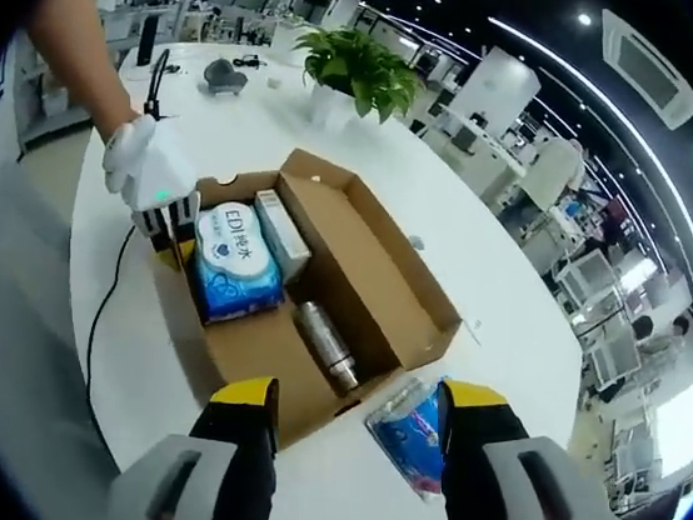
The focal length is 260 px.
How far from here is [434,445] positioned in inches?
8.75

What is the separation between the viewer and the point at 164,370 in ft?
0.688

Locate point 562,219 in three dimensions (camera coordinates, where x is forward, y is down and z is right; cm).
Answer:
(250.6, -53.6, 274.7)

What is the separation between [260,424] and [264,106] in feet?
2.574

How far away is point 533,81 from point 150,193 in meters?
6.367

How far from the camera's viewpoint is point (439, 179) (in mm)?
848

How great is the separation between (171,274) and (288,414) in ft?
0.707

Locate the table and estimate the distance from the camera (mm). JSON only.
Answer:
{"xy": [455, 259], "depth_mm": 570}

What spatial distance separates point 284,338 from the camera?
29.5cm

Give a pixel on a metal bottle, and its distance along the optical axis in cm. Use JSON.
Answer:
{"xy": [325, 340], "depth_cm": 28.8}

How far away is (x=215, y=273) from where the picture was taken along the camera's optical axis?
25.1 cm

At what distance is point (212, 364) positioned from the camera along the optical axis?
24.0 cm

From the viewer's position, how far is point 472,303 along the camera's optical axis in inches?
19.76

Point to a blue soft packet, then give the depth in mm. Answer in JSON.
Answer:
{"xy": [412, 428], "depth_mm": 236}

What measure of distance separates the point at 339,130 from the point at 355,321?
0.643 metres

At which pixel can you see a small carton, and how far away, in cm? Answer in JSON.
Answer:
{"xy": [280, 236], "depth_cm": 30.2}

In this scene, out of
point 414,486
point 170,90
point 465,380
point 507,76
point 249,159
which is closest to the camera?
point 414,486

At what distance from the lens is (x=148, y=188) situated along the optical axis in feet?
0.497

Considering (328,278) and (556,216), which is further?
(556,216)

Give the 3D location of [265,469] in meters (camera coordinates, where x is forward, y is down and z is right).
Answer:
(0.060, 0.065, -0.026)

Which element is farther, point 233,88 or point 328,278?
point 233,88
